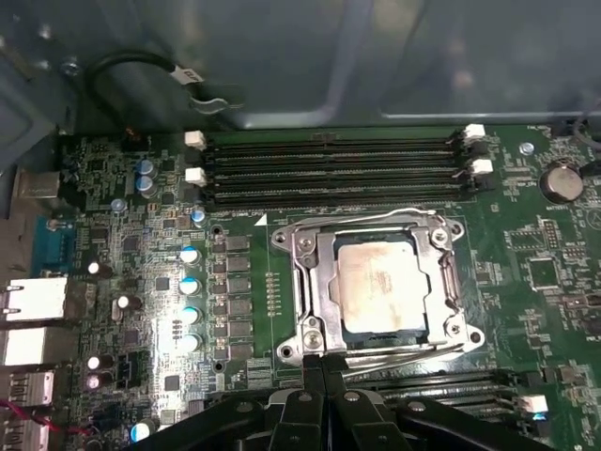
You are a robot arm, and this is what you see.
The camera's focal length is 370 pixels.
Straight-line distance, the cpu cover at x=375, y=287 to pixel x=132, y=413: 0.126 meters.
The distance from the camera to pixel x=47, y=388 is 0.153 meters.
The distance between the lens and pixel x=296, y=143 is 0.202 meters.
